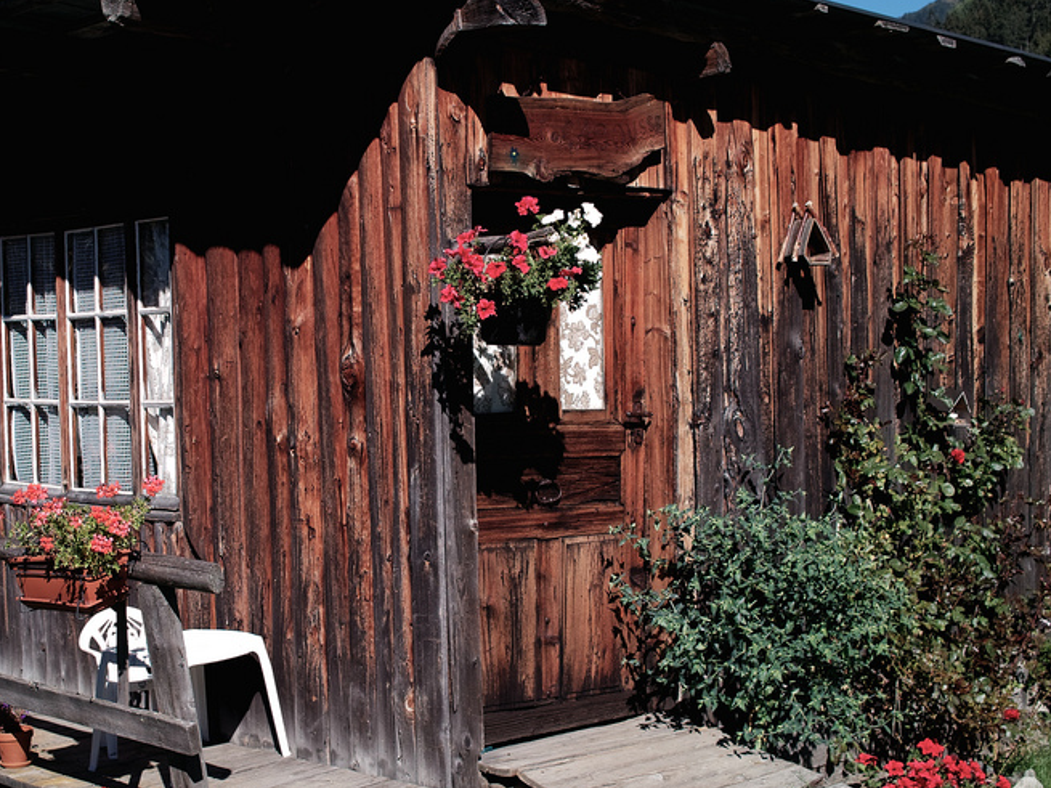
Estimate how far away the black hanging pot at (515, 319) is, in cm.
502.7
